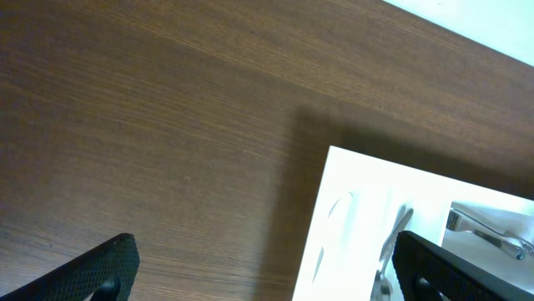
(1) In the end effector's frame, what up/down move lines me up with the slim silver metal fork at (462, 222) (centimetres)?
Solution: 19.7cm down
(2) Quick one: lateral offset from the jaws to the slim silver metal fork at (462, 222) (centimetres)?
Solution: 28.7cm right
